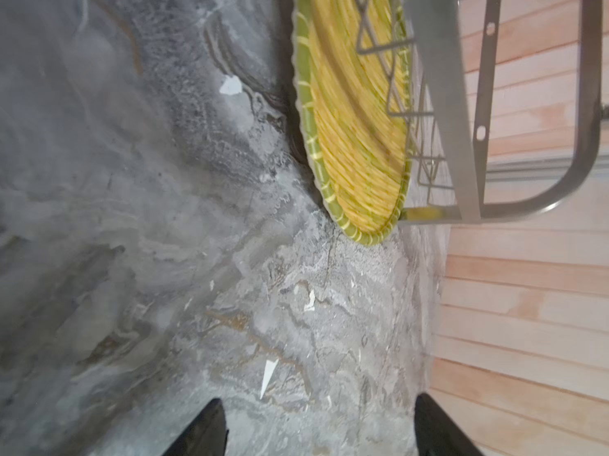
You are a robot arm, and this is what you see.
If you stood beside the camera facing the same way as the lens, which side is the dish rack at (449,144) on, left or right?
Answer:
right
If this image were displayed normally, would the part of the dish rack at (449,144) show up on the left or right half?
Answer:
right
